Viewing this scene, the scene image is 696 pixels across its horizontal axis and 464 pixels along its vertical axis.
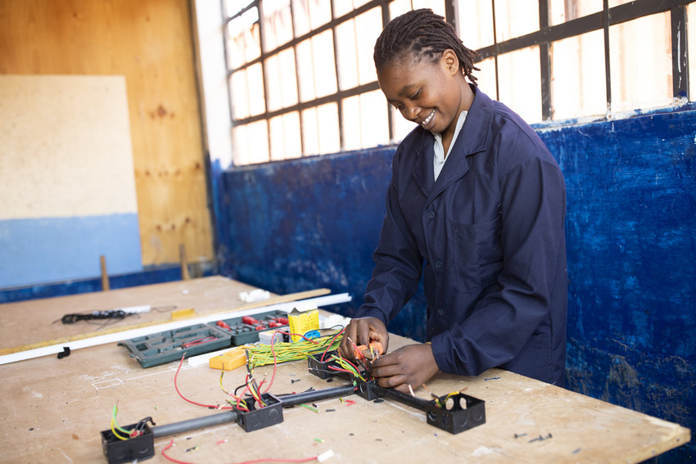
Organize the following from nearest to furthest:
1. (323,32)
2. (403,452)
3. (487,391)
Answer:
(403,452)
(487,391)
(323,32)

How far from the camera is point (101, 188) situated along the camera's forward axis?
4.77 m

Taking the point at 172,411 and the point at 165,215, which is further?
the point at 165,215

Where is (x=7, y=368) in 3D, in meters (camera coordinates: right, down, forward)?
(-1.13, 0.46, 1.89)

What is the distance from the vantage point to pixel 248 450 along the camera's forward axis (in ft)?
3.60

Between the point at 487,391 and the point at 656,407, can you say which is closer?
the point at 487,391

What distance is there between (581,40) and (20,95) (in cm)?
426

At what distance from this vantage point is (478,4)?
2342 millimetres

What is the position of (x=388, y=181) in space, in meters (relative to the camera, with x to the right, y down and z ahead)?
(0.20, -0.26, 2.86)

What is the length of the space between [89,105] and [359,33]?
2.69 meters

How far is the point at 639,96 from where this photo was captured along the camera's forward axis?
67.8 inches

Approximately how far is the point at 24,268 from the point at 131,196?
3.30 ft

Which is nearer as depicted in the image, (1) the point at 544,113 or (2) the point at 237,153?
(1) the point at 544,113

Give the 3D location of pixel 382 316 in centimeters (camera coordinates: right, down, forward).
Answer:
(10, 25, 165)

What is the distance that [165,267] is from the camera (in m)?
5.05

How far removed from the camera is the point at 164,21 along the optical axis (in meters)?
5.00

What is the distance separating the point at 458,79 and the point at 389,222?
503 millimetres

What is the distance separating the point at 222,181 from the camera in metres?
5.05

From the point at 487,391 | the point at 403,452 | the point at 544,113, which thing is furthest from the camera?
the point at 544,113

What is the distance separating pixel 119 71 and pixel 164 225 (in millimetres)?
1364

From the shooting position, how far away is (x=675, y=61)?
1.62 meters

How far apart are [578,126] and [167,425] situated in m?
1.52

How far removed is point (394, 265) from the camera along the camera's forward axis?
1.81 m
